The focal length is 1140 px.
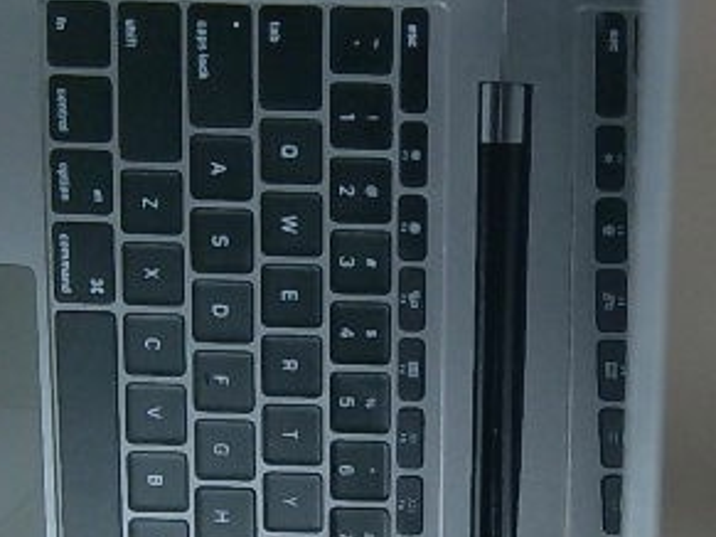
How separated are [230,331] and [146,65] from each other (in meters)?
0.07

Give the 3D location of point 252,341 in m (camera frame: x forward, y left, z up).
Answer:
(0.315, 0.028, -0.020)

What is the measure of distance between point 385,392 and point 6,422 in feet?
0.35

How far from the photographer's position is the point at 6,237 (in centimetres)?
32.7

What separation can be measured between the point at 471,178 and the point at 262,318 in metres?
0.07

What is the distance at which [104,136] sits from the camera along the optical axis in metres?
0.32

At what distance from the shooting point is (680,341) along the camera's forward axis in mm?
309

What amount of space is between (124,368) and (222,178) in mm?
58

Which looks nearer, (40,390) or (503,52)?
(503,52)

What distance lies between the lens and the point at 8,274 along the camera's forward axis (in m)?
0.33

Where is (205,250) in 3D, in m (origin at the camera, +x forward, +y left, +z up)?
(0.317, 0.040, 0.004)

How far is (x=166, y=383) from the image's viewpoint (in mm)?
320

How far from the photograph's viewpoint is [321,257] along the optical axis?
0.31 meters

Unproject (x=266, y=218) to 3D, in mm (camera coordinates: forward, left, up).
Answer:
(314, 24, 13)

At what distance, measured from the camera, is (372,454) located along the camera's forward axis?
1.022ft

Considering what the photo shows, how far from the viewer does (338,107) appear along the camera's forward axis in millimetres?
311

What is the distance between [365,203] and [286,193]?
0.02m

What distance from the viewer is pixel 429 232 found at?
308 mm

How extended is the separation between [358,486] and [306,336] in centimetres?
4.3
